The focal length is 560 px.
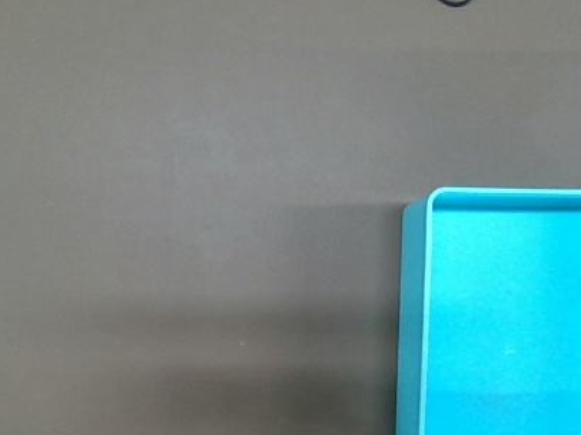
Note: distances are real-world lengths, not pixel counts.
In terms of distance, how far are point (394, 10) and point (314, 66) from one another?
9.3cm

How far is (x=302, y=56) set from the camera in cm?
54.9

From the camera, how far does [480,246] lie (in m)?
0.562

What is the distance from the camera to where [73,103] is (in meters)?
0.530

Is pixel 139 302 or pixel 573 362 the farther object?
pixel 573 362

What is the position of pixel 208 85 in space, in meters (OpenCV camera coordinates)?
(-0.081, -0.128, 0.541)

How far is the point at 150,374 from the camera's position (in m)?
0.536

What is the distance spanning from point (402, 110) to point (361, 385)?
0.273 meters

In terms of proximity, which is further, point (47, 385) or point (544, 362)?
point (544, 362)

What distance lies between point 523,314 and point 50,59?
0.526m

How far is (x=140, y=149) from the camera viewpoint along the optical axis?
1.756 feet

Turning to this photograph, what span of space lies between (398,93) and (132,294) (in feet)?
1.067

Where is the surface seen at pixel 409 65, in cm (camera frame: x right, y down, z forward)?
(11.3, -14.6, 55.8)

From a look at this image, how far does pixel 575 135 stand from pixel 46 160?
1.696 ft

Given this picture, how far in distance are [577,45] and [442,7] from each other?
13.4cm

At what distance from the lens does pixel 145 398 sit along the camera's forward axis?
53.5 cm

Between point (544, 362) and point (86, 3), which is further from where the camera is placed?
point (544, 362)

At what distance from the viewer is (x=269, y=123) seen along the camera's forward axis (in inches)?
21.51

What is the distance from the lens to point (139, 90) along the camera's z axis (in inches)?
21.07

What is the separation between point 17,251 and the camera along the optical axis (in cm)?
52.4

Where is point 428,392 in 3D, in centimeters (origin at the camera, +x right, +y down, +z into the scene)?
(13.7, 17.6, 55.9)
